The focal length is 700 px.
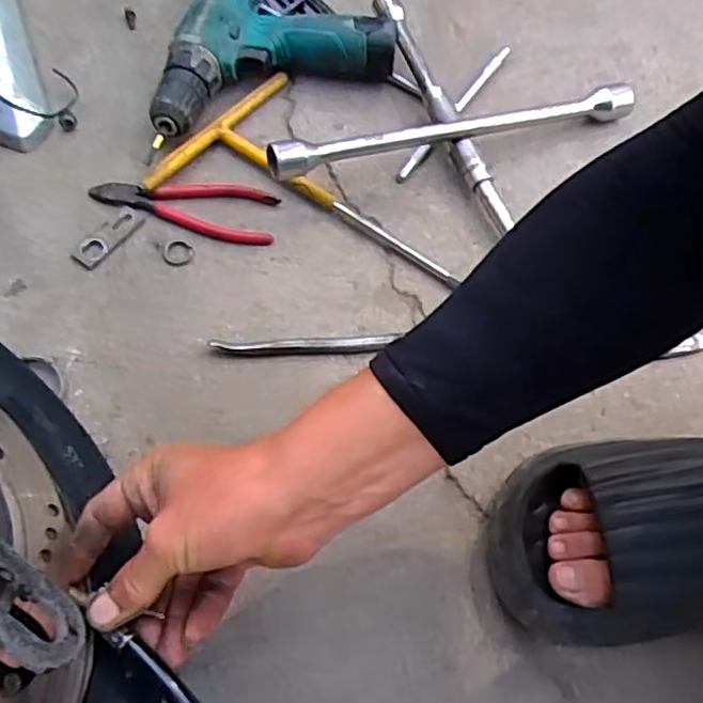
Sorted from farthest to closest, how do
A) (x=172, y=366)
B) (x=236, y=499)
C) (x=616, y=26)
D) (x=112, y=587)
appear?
(x=616, y=26), (x=172, y=366), (x=112, y=587), (x=236, y=499)

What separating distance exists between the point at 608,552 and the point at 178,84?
466mm

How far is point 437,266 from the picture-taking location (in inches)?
22.17

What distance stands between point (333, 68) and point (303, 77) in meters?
0.03

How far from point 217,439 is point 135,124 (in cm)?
29.6

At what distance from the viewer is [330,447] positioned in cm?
31.7

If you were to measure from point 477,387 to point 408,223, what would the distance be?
293 millimetres

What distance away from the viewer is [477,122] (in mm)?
589

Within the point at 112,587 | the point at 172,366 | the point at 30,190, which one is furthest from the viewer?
the point at 30,190

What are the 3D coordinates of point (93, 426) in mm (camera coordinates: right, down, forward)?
(-179, 52, 487)

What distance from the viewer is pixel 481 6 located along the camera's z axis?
2.341 feet

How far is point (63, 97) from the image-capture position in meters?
0.61

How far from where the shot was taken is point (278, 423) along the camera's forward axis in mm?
501

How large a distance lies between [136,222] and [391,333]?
0.22 m

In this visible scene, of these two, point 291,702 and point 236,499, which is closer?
point 236,499

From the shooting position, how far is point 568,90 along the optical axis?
672 mm

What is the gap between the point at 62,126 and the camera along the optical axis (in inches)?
23.09

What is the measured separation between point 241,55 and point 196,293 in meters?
0.22

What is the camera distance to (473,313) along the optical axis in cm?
31.8

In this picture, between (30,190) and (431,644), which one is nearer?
(431,644)

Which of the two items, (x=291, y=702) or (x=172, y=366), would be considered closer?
(x=291, y=702)

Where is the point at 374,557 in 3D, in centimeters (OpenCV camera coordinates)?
(1.5, 13.5, 46.3)

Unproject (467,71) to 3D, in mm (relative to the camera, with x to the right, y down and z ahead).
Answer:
(109, -264, 664)
